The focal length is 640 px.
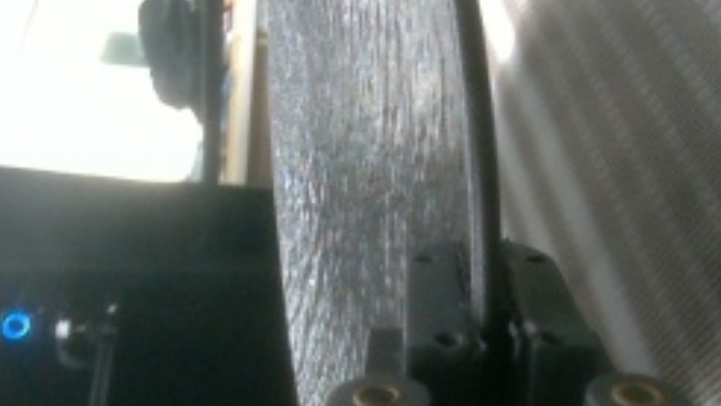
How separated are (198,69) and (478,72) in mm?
2119

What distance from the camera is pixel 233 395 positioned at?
169.8 centimetres

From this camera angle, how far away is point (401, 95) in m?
0.148

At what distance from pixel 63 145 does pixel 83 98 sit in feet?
0.763

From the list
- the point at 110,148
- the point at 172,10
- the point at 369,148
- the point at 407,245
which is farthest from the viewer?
the point at 110,148

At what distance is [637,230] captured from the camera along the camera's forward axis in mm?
162

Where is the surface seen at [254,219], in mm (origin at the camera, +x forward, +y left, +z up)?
(1723, 274, -45)

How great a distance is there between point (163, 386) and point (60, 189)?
578mm

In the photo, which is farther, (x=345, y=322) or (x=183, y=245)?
(x=183, y=245)

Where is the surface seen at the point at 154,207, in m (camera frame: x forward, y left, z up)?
(1.732, 0.534, -0.014)

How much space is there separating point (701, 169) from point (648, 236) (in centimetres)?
2.4

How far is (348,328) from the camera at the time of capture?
0.598 feet

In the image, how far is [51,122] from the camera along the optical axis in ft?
9.883

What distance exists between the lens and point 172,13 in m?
2.137

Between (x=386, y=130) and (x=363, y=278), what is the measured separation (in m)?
0.041

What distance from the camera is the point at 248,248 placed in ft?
5.671

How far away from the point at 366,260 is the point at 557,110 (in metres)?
0.084

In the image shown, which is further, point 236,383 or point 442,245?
point 236,383

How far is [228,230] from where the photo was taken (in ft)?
5.673

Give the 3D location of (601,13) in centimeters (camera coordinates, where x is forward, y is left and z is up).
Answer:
(18.5, -7.1, 5.5)

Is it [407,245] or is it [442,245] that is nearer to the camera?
[442,245]

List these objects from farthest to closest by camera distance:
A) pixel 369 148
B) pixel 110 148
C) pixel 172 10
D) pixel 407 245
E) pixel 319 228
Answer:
pixel 110 148
pixel 172 10
pixel 319 228
pixel 369 148
pixel 407 245

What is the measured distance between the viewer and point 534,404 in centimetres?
7.3
